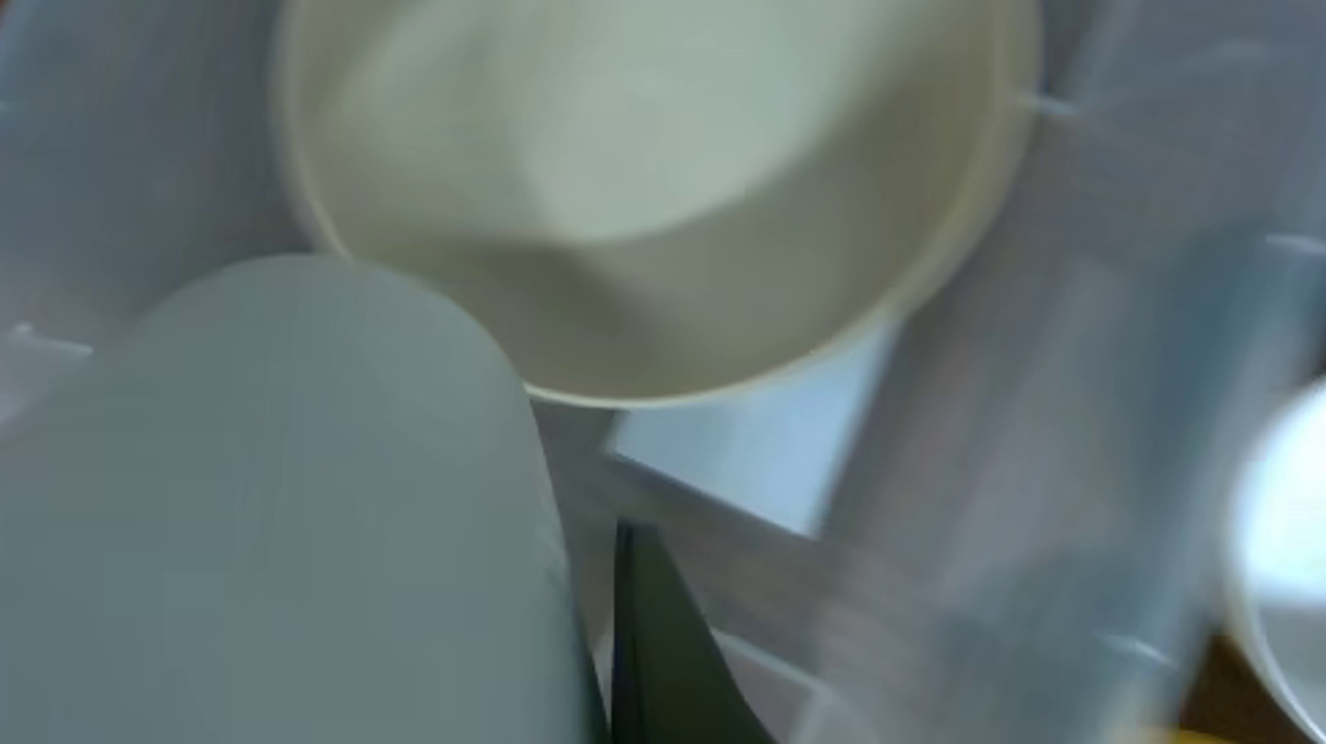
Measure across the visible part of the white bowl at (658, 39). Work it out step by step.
Real span: about 20.7 cm
Edge pixels: (275, 86), (1031, 86)
Apparent span = 1031 - 275 = 756 px
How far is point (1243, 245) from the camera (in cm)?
29.1
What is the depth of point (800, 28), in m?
0.283
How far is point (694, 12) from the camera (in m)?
0.291
